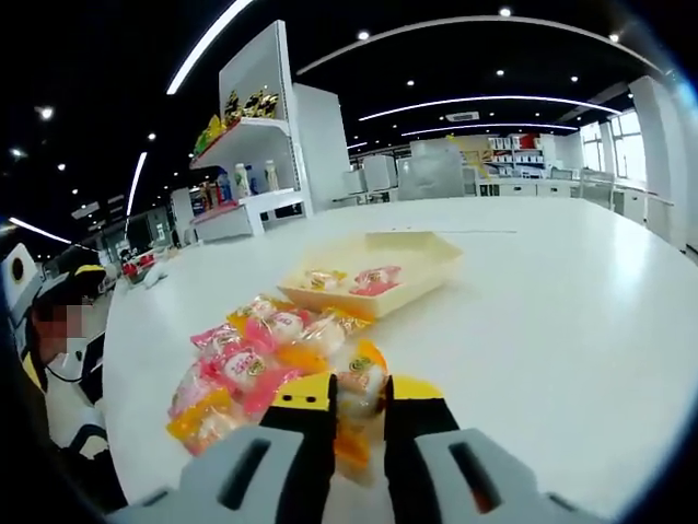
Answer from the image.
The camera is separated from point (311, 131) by 2.748 m.
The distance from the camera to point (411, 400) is 0.073 m.
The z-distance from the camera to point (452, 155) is 1.245 m.
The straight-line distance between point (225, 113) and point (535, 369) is 1.275 m.
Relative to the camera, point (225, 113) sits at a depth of 0.818 m.
